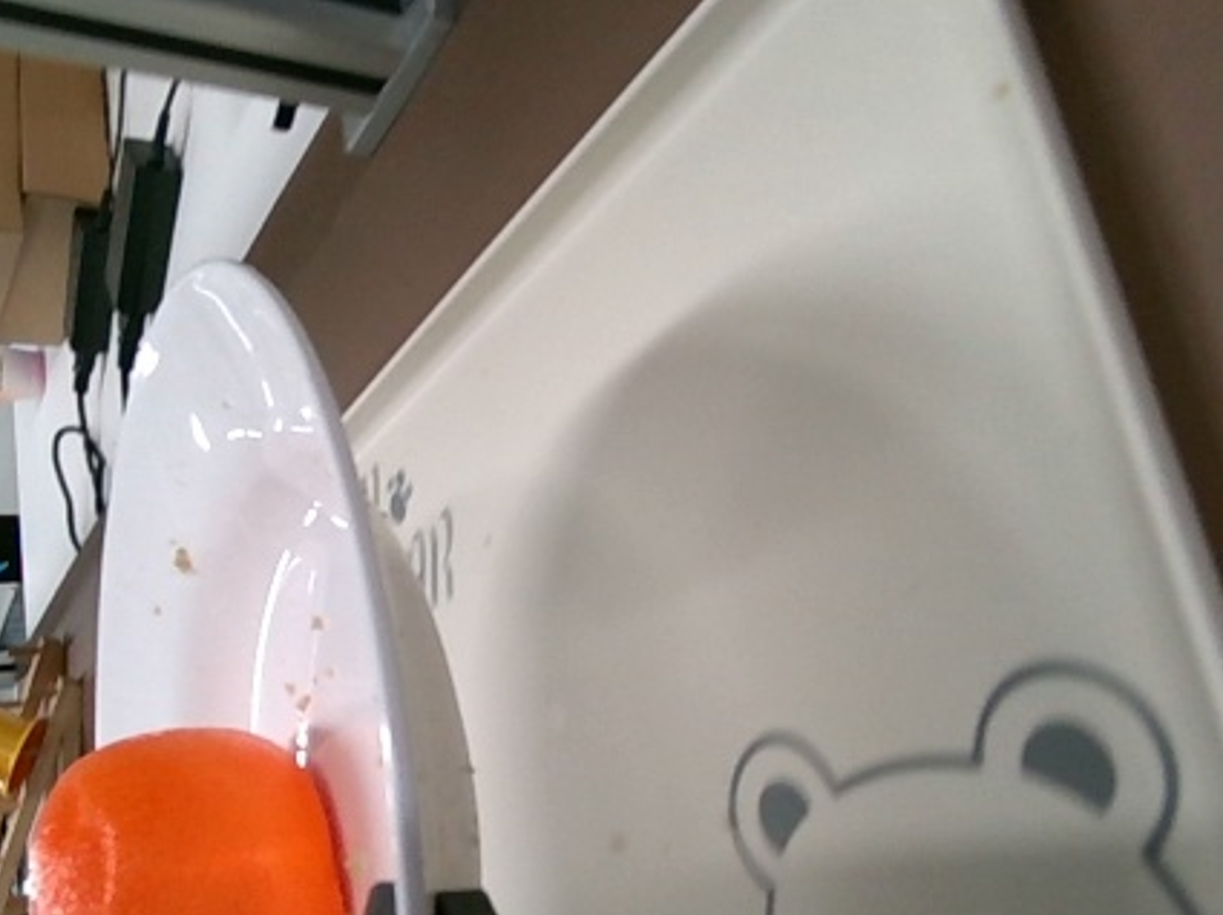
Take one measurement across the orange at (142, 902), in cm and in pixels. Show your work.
Actual size: about 5.7 cm
Endpoints: (29, 909), (348, 891)
Size in the image = sqrt((348 - 29)^2 + (909 - 891)^2) = 320 px
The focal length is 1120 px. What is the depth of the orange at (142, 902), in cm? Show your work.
Distance from the camera = focal length * actual size / size in the image = 1120 * 5.7 / 320 = 19.9 cm
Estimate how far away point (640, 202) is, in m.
0.281
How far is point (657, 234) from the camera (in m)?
0.276
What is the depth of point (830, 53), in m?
0.228
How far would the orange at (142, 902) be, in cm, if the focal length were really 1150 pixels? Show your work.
Distance from the camera = focal length * actual size / size in the image = 1150 * 5.7 / 320 = 20.5 cm
